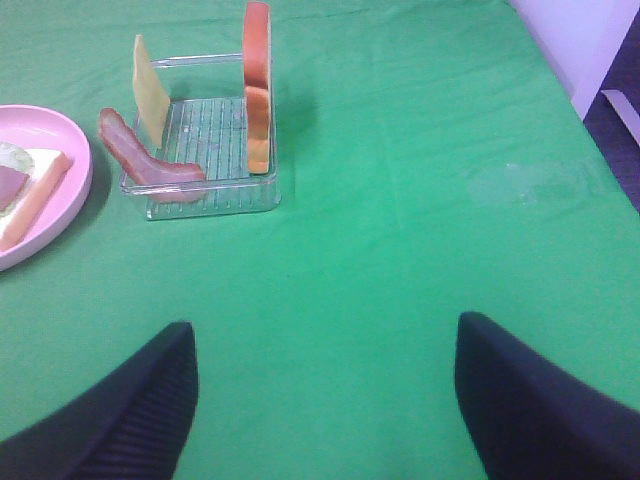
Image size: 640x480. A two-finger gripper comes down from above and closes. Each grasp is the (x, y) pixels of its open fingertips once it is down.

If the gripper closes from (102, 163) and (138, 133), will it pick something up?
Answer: No

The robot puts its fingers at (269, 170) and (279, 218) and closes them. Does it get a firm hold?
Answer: No

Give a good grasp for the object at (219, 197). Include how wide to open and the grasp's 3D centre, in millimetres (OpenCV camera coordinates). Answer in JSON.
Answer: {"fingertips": [[200, 228], [203, 178]], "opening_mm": 59, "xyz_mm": [-106, -18, 449]}

